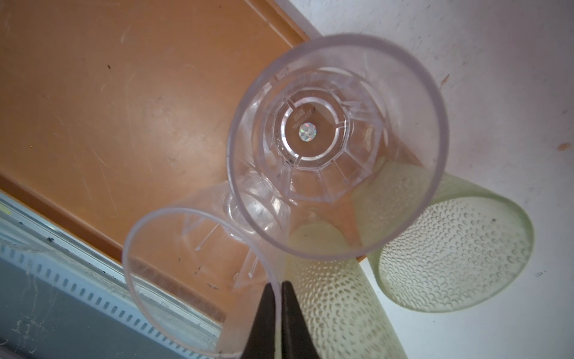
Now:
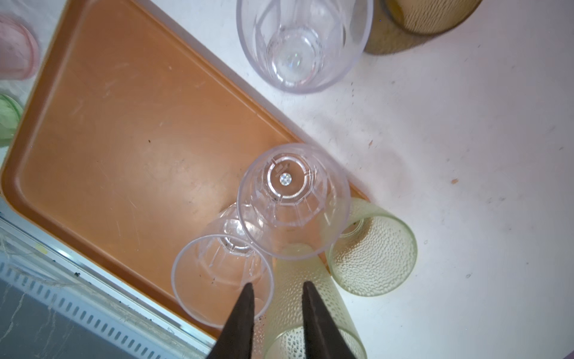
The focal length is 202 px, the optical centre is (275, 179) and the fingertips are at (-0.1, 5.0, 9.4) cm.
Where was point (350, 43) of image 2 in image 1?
out of view
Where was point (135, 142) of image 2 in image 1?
[89, 68]
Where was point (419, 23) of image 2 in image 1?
out of view
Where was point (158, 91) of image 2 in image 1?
out of view
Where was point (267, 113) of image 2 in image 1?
[285, 19]
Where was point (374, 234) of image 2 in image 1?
[430, 217]
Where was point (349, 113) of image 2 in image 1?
[419, 25]
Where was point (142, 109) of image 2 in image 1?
[91, 12]
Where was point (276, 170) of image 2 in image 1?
[295, 119]
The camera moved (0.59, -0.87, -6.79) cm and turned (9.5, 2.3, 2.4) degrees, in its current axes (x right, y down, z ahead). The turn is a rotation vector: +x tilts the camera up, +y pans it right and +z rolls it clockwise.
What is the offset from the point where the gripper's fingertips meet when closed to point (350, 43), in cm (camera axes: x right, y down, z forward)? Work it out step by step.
Same point in image 1: out of view, so can't triangulate
Estimated depth ~ 14.1 cm
Right of the camera ~ 5.3 cm
Down from the camera ~ -8.9 cm
From the fingertips = (right, down, depth) - fingertips = (5.3, -8.9, 14.1) - (-0.1, 5.0, 9.4) = (5.4, -13.9, 4.7) cm
Between the fingers? no
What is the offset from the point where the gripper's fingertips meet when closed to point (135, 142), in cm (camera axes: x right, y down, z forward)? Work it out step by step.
Same point in image 1: (89, 68)
Lens distortion: small
With the camera's turn undone = (89, 68) rotated by (-9.5, -2.3, -2.4) degrees = (84, 113)
Shift in x = 84 - 135 = -51 px
Pixels from centre = 84 - 275 = -191 px
Depth = (focal length * move right - pixels from centre * move ahead) / shift = (202 * 0.59 - (-191) * (-6.79)) / (-51) = (119.18 - 1296.89) / (-51) = -1177.71 / (-51) = 23.1 cm
Right of the camera ~ -16.1 cm
Down from the camera ~ -3.9 cm
From the fingertips = (right, down, depth) - fingertips = (-16.1, -3.9, 23.1) - (-0.1, 5.0, 9.4) = (-16.0, -8.9, 13.7) cm
Between the fingers? no
